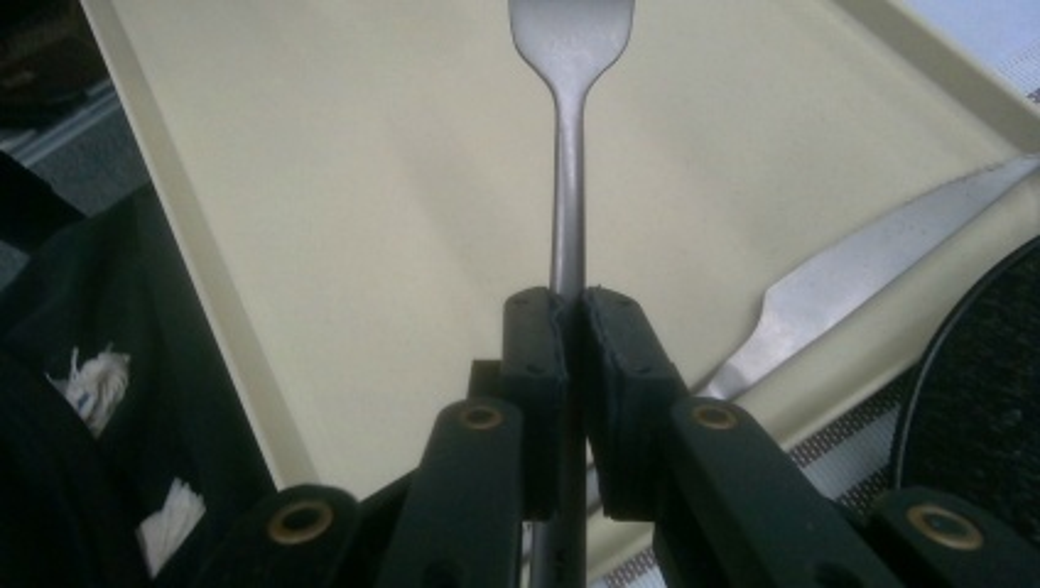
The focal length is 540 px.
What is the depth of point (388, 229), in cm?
20.9
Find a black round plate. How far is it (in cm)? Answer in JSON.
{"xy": [979, 378], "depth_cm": 14.0}
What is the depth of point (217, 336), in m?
0.20
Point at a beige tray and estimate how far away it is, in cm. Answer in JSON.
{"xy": [342, 184], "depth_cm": 21.9}
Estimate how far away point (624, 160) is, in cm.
20.1
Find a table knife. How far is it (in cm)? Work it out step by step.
Position in the image: (859, 268)
Edge pixels: (844, 238), (880, 287)
Size in the image = √((880 - 844)² + (287 - 238)²) = 61 px
Actual size ≈ 1.9 cm
Depth = focal length × actual size / size in the image = 540 × 1.9 / 61 = 16.8 cm
